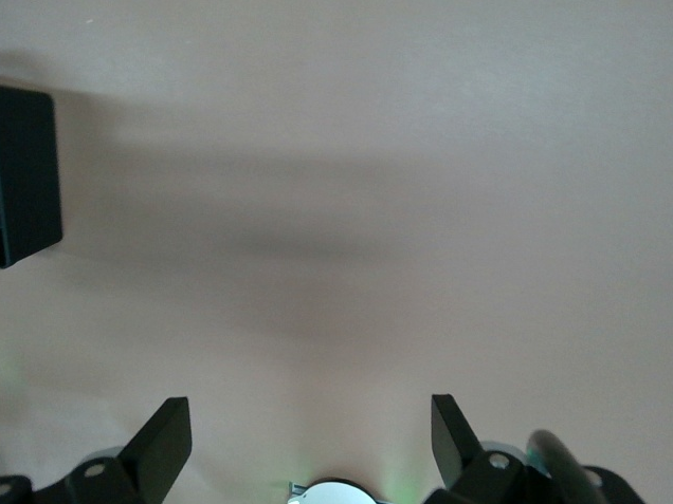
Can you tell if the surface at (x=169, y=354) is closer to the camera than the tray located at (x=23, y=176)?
no
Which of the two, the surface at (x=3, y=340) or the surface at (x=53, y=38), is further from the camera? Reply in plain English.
The surface at (x=3, y=340) is further away.
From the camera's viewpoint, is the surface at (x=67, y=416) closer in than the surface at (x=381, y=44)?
no
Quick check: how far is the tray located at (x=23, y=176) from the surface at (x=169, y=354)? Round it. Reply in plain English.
About 34 cm apart.
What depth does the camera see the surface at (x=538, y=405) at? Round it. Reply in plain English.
Approximately 58 cm.
